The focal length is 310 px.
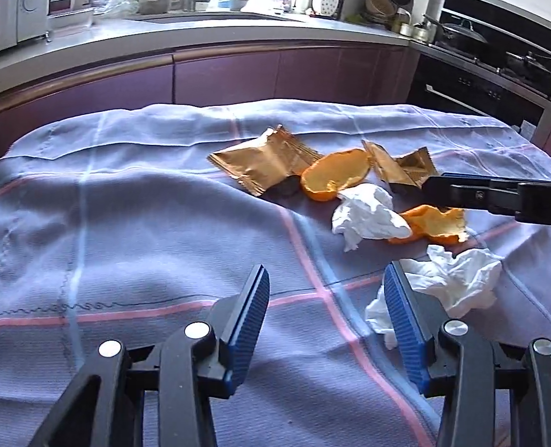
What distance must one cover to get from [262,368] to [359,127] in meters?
0.352

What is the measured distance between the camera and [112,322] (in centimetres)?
15.5

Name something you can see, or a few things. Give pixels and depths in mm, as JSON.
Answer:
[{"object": "lilac checked tablecloth", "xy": [133, 229], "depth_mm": 219}, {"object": "black oven", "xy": [482, 75], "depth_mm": 1179}]

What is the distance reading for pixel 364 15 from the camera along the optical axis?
1705mm

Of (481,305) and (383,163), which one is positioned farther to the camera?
(383,163)

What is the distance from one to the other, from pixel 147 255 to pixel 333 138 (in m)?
0.266

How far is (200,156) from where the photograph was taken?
0.302 meters

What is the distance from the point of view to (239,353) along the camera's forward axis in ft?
0.277

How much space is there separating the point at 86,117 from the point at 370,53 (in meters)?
1.216

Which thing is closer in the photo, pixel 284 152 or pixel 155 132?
pixel 284 152

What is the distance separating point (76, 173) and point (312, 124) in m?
0.286

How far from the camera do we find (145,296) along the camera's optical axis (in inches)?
6.73

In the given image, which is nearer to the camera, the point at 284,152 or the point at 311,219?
the point at 311,219

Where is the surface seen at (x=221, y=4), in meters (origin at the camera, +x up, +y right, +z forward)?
(0.892, -0.266, 1.037)

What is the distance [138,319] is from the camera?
0.527ft

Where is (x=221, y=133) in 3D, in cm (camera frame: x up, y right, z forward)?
(9.9, -6.3, 33.4)

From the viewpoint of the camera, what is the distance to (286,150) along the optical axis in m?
0.290

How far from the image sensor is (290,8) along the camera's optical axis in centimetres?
141.2
